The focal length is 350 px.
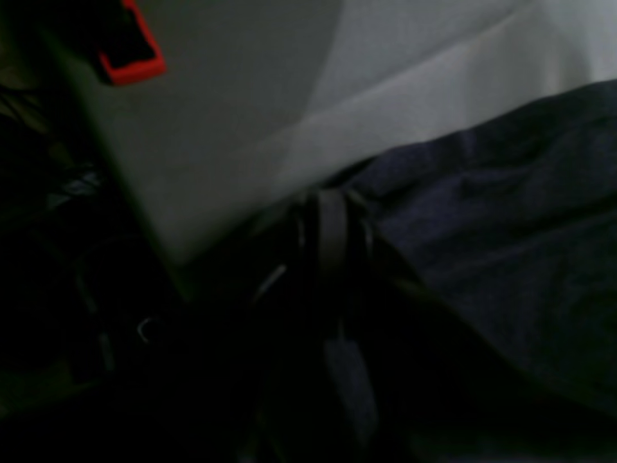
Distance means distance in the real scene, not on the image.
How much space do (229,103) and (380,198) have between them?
0.326 feet

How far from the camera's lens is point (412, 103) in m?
0.219

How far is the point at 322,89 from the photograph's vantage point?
0.679 feet

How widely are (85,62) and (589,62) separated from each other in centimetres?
33.8

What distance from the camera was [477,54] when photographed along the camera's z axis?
0.236 m

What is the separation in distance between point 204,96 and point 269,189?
0.061 metres

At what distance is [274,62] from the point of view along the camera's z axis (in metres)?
0.203

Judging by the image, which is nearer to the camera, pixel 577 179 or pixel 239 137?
pixel 239 137

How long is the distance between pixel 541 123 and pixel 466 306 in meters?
0.141

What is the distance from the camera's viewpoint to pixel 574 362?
0.211 metres

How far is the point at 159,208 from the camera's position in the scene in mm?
175

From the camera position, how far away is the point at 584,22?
264 mm

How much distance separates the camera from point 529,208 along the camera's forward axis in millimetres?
221

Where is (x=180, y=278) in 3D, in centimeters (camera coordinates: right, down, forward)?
(-6.2, 2.3, 17.2)

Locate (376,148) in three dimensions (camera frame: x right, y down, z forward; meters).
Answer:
(0.040, -0.050, 0.208)

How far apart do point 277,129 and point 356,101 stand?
2.08 inches

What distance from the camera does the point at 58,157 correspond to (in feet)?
2.699

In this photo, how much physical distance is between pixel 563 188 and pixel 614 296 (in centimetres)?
8.0

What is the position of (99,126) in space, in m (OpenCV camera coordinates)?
(-0.104, -0.052, 0.176)

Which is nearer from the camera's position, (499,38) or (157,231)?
(157,231)

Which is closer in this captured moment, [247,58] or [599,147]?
[247,58]
